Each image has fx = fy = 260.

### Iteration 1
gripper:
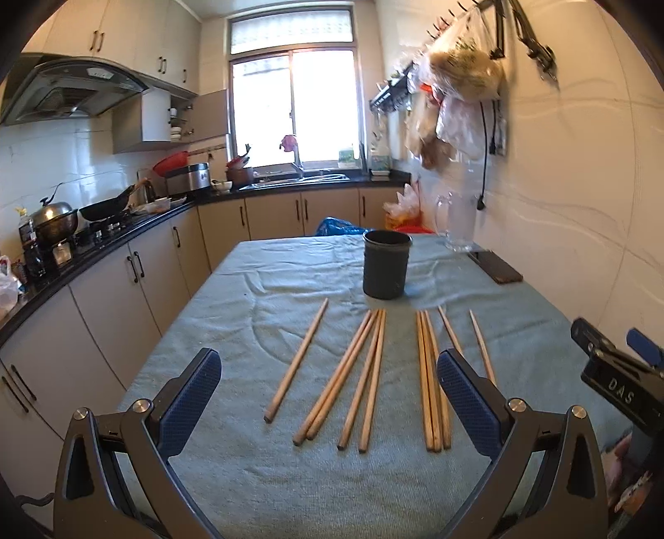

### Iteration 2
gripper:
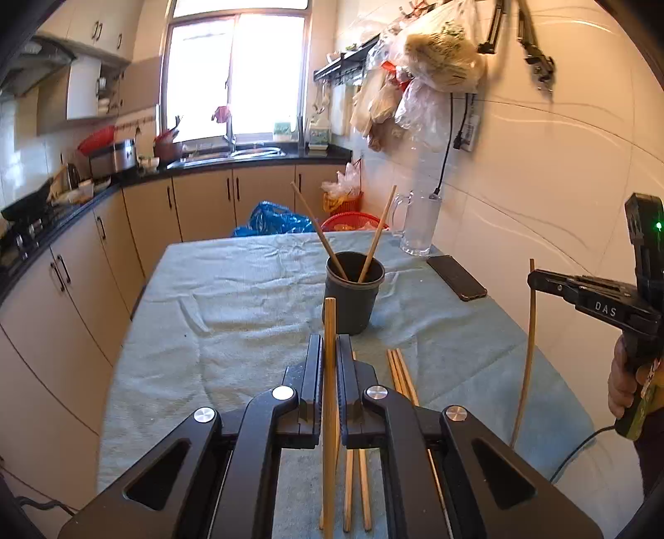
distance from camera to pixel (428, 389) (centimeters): 30

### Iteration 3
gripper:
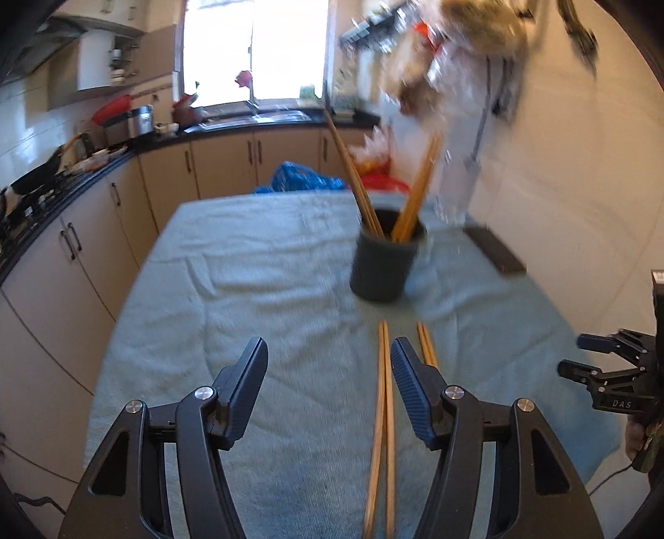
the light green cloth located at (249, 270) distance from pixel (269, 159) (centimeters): 117

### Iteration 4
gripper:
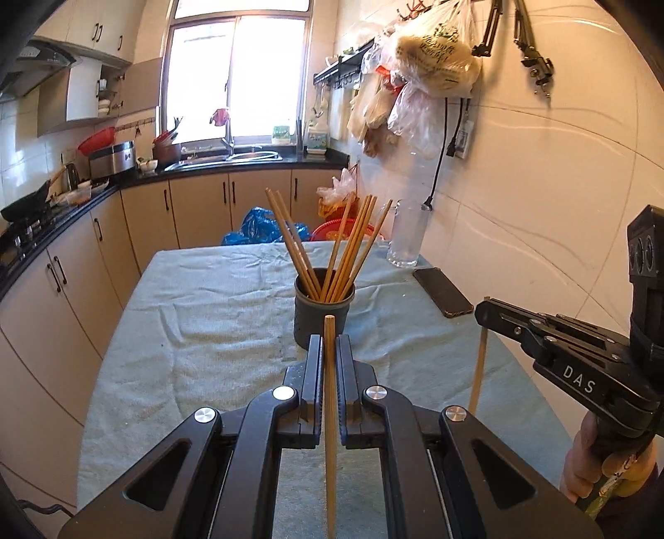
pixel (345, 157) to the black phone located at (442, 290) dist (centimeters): 122
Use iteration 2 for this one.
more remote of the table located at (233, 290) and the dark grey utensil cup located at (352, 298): table
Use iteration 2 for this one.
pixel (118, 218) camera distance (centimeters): 106

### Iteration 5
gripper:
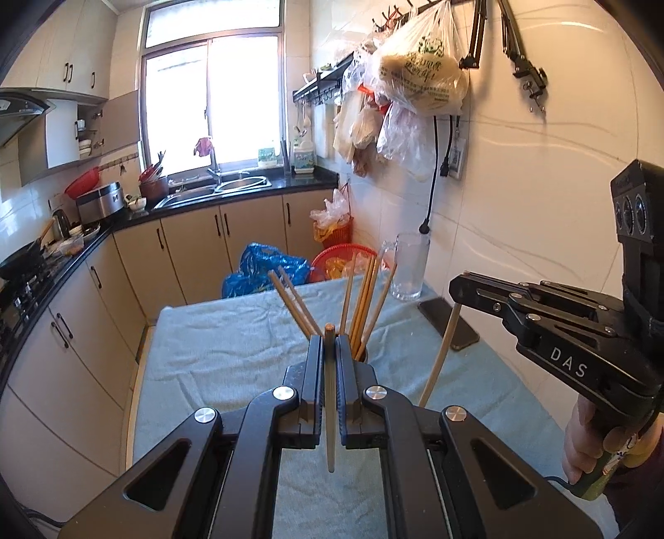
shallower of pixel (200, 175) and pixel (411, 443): pixel (411, 443)
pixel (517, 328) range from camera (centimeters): 10
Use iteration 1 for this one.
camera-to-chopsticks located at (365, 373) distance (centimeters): 28

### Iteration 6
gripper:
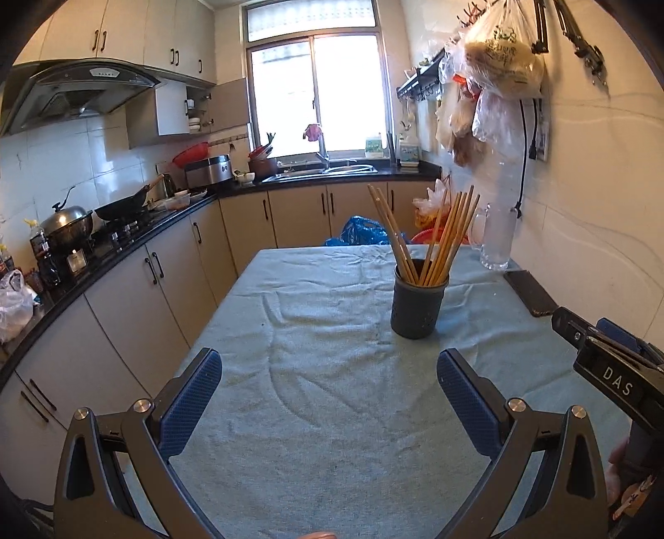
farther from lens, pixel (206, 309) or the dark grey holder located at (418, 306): pixel (206, 309)
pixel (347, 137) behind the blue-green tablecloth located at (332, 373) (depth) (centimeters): 153
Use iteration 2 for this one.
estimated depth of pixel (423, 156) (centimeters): 82
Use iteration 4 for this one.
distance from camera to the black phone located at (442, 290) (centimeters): 52
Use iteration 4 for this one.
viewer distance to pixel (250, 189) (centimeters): 137
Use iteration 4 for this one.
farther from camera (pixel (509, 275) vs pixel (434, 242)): pixel (434, 242)
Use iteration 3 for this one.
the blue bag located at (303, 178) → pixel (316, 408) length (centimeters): 80
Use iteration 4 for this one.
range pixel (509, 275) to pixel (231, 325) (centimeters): 62
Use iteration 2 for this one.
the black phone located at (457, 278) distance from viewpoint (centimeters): 52
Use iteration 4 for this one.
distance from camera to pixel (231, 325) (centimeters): 39
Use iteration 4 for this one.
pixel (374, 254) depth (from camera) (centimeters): 65
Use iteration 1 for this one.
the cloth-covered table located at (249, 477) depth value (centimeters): 16
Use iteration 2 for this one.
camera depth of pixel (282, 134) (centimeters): 173
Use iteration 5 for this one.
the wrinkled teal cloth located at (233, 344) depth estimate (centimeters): 48
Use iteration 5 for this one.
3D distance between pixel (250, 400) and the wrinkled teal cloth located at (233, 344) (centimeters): 14
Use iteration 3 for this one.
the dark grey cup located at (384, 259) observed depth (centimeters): 28
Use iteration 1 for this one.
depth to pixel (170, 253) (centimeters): 121
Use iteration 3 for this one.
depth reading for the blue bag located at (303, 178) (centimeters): 86
